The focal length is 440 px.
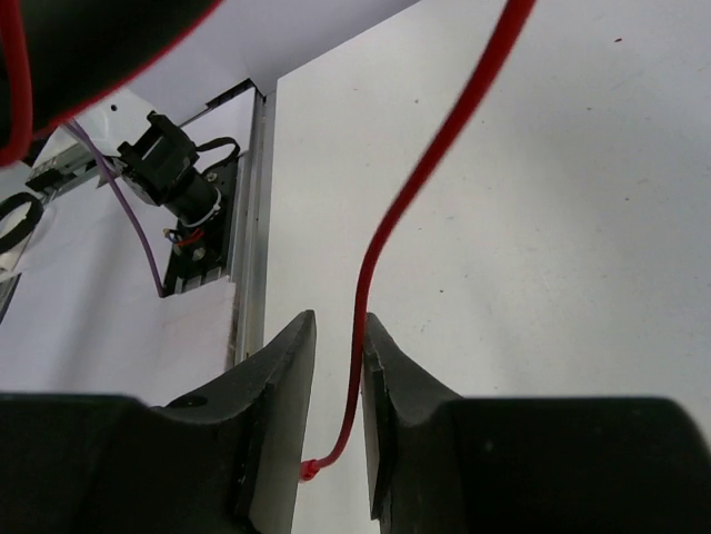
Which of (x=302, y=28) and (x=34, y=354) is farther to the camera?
(x=302, y=28)

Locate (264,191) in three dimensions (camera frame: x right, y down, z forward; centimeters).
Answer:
(-12.2, -11.0, 58.4)

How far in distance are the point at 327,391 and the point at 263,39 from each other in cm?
62.2

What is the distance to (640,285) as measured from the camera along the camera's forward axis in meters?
0.290

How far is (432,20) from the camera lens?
2.009 ft

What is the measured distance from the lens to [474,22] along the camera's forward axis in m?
0.560

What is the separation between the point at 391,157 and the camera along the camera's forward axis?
1.593 feet

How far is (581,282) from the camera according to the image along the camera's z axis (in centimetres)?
31.0

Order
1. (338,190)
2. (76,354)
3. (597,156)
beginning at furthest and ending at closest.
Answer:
1. (76,354)
2. (338,190)
3. (597,156)

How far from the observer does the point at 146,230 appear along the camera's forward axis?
25.82 inches

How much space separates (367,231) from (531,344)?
0.198m

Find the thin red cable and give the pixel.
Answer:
[422,178]

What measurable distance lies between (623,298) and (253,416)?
292 millimetres

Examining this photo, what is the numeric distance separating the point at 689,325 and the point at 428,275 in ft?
0.599

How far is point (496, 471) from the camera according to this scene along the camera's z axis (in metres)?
0.033

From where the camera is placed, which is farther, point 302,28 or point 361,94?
point 302,28

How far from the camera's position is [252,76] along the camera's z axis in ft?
2.518

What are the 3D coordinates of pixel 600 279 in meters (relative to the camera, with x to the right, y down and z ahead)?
(0.173, 0.004, 0.305)
